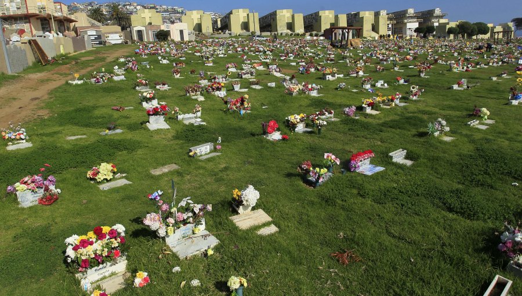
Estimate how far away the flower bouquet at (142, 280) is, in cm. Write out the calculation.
Endpoints: (133, 280), (150, 280)
Physical size: about 28.7 cm
Apparent size = 150 - 133 = 17 px
Focal length: about 330 px
Depth = focal length * physical size / apparent size = 330 * 28.7 / 17 = 557.1 cm
